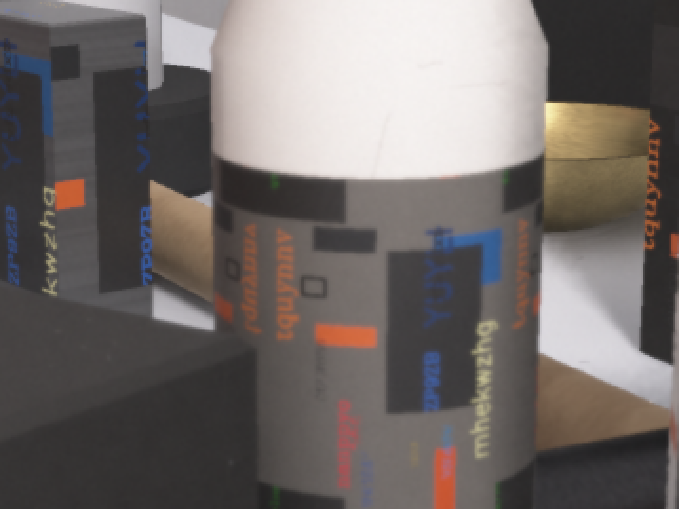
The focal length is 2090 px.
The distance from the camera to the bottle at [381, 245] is 12.1 inches.
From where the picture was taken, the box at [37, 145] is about 21.5 inches away.
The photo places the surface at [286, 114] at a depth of 12.1 inches.
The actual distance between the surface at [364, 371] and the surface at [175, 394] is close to 1.7 inches.
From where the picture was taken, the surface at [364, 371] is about 12.3 inches away.
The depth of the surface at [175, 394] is 10.8 inches.
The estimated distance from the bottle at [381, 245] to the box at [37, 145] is 10.0 inches.
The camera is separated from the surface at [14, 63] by 21.6 inches.
